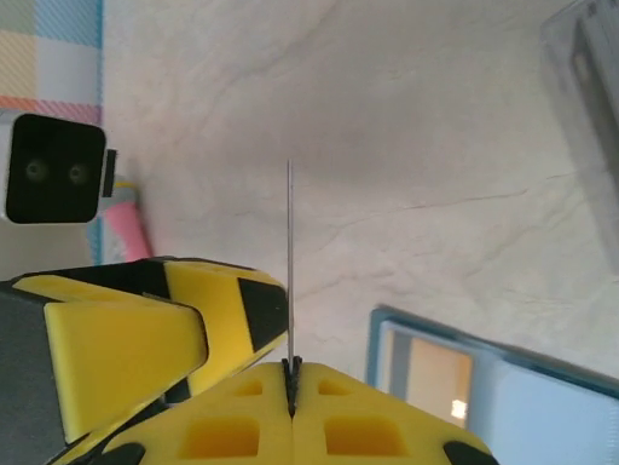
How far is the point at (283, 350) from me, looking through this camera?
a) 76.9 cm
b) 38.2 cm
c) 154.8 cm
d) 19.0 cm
b

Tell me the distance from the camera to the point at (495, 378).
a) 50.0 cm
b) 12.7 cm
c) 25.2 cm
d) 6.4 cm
c

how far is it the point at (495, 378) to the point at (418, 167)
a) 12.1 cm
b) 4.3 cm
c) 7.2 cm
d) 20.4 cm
a

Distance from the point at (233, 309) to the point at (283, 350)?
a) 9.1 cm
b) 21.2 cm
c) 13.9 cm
b

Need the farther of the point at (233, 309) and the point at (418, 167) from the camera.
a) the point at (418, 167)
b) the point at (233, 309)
a

